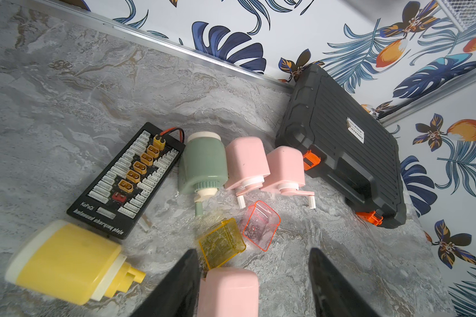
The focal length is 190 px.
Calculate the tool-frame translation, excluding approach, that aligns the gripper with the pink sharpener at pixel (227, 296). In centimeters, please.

3.0 cm left, 13.1 cm down

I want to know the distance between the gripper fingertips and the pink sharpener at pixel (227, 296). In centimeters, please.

14.4 cm

